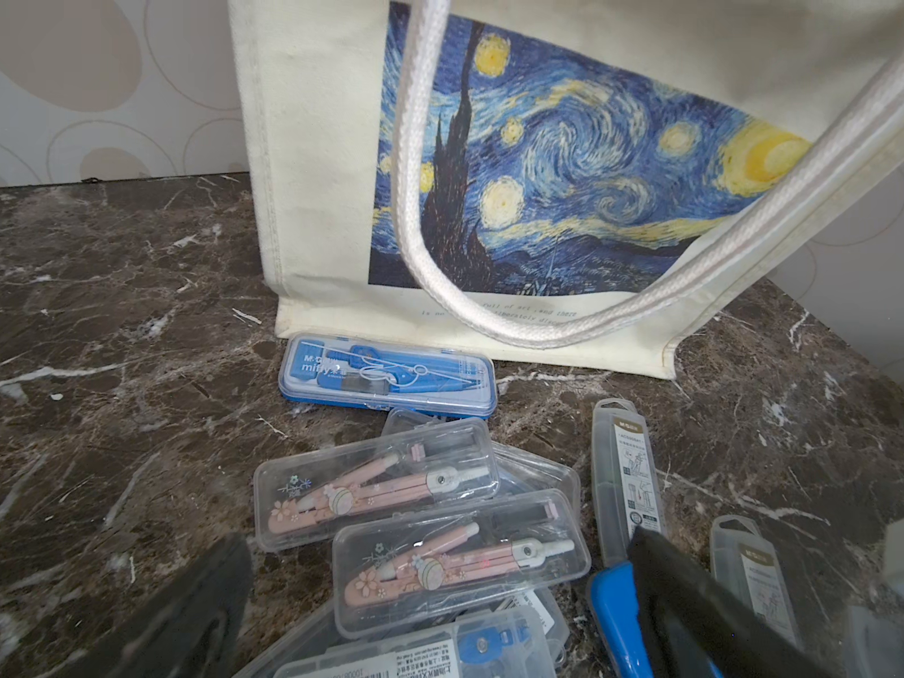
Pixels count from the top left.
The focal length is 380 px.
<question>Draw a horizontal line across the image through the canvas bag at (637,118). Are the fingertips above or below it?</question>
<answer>below</answer>
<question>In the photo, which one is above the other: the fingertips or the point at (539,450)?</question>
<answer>the point at (539,450)</answer>
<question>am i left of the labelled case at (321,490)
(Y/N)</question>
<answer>N</answer>
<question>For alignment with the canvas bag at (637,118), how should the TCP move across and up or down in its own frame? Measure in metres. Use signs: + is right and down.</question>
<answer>0.104, -0.094</answer>
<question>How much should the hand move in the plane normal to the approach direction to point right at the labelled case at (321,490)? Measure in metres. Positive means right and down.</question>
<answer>-0.066, 0.079</answer>
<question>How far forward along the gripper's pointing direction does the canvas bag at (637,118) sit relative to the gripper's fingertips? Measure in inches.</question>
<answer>6.4</answer>
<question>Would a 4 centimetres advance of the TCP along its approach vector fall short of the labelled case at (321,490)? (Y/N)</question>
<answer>Y</answer>
